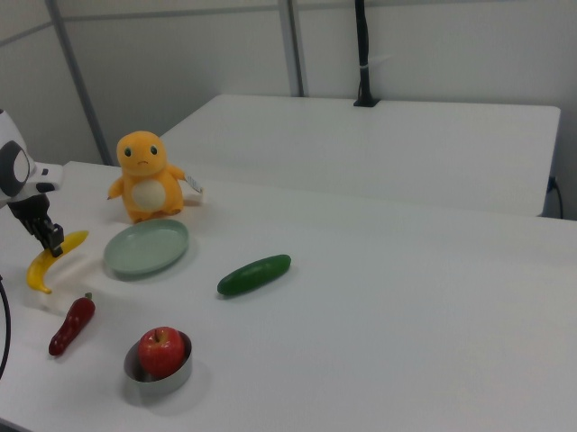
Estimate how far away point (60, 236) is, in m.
1.167
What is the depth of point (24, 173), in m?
1.007
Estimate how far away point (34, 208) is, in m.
1.116
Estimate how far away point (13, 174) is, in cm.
96.8
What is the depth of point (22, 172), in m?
1.000
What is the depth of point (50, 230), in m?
1.151
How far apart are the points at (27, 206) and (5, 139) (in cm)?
16.3
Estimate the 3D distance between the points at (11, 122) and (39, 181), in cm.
12.2
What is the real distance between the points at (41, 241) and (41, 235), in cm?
5.7
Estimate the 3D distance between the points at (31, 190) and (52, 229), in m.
0.102
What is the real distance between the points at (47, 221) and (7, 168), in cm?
21.4
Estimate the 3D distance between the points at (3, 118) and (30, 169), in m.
0.116
